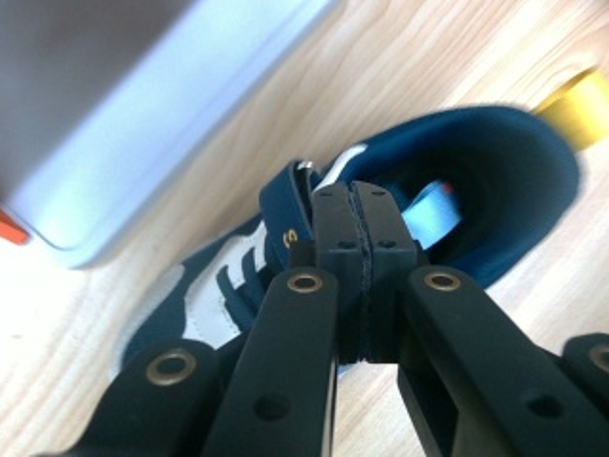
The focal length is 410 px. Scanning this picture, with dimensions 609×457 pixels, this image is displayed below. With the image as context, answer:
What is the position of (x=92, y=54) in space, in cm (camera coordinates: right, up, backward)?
(-12.0, 9.9, -23.6)

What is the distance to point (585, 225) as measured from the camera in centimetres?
23.3

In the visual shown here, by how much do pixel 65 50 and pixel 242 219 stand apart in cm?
13.9

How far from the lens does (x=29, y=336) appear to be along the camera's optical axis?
0.223 meters

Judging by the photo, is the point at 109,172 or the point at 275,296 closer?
the point at 275,296

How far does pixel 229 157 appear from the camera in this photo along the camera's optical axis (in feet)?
0.776

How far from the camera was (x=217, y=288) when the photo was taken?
170 mm

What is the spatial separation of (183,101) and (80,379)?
0.525ft

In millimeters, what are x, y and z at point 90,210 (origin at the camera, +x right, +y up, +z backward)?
(-115, 10, -225)

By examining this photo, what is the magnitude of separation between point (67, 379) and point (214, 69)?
0.187m

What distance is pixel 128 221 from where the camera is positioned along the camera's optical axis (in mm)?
225

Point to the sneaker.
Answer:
(499, 179)

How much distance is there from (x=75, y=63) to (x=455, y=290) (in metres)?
0.247

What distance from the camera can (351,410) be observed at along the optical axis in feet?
0.722

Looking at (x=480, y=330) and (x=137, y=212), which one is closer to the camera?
(x=480, y=330)

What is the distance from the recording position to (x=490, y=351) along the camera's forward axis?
0.059 metres

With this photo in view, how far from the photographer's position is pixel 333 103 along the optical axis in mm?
241

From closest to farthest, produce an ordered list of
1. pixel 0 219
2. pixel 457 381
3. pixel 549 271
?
pixel 457 381, pixel 0 219, pixel 549 271
